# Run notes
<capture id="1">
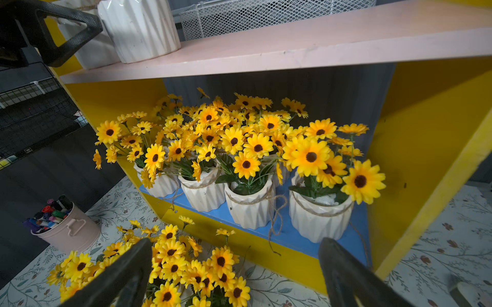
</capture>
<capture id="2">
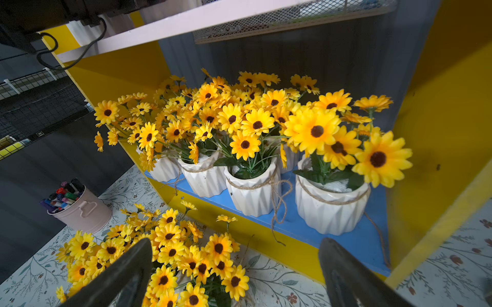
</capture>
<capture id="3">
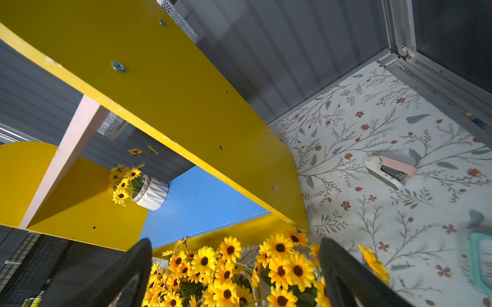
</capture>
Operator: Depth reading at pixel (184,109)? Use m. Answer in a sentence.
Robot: Pixel (184,109) appears at a camera distance of 0.206 m.
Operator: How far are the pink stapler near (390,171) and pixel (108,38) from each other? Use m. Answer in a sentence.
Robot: The Euclidean distance from the pink stapler near (390,171) to pixel (108,38) measures 0.436 m.
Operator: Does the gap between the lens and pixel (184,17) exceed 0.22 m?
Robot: yep
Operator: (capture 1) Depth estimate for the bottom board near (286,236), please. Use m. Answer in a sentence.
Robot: The camera is separated from the bottom board near (286,236) by 0.297 m.
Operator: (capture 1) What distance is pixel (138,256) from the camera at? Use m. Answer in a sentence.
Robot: The estimated depth of pixel (138,256) from the camera is 0.077 m.
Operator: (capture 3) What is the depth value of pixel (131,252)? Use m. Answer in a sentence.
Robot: Along the camera's viewing axis, pixel (131,252) is 0.075 m out.
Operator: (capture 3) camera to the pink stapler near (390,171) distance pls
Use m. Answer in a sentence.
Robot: From the look of it, the pink stapler near (390,171) is 0.304 m from the camera.
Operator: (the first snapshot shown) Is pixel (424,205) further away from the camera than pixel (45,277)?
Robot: nope
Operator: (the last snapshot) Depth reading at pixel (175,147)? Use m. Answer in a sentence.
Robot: Measured from the camera, pixel (175,147) is 0.180 m away.
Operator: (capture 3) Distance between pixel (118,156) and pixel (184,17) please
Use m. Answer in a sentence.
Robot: The 3D distance between pixel (118,156) and pixel (184,17) comes to 0.666 m.
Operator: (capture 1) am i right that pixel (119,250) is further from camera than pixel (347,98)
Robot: nope
